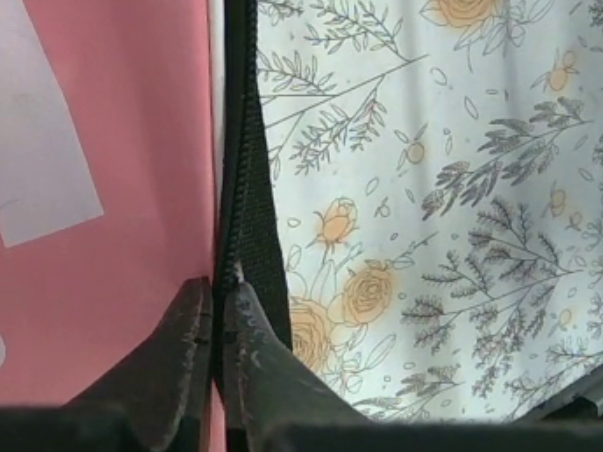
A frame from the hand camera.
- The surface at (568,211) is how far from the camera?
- 36.4 cm
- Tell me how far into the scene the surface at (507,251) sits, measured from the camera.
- 34.7 cm
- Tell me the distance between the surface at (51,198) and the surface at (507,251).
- 24.0 cm
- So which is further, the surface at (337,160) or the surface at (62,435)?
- the surface at (337,160)
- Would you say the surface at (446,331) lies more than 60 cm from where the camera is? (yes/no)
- no
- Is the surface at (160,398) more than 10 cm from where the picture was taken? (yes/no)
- no
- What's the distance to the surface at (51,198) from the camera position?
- 17.3 cm
